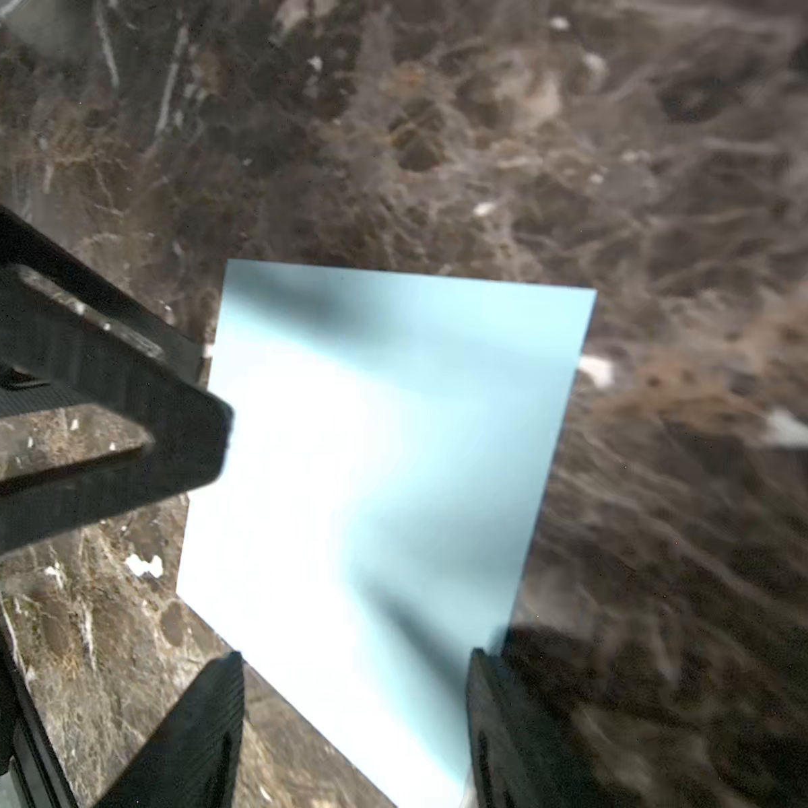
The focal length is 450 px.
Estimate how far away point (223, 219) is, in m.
0.162
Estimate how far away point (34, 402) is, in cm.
14.0
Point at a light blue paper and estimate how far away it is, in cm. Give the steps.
Pixel: (394, 385)
Opposite edges: (336, 747), (411, 275)
Size in pixels = sqrt((411 - 336)^2 + (747 - 275)^2) = 478 px
Real size: about 11.9 cm
Distance from the camera = focal length * real size / size in pixels = 450 * 11.9 / 478 = 11.2 cm
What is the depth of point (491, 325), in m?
0.099
